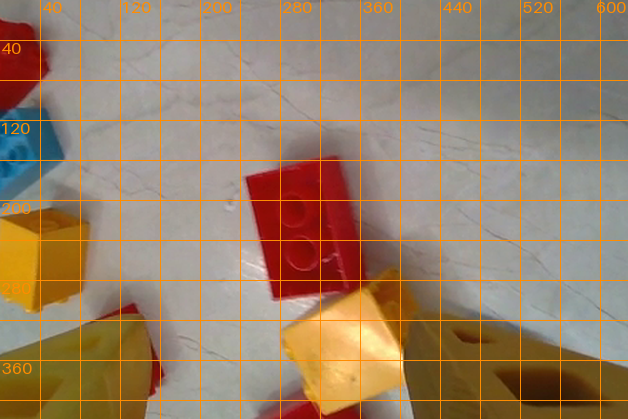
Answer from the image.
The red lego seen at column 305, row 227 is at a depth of 8 inches.
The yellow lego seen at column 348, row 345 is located 4 inches from the end effector's fingertips.
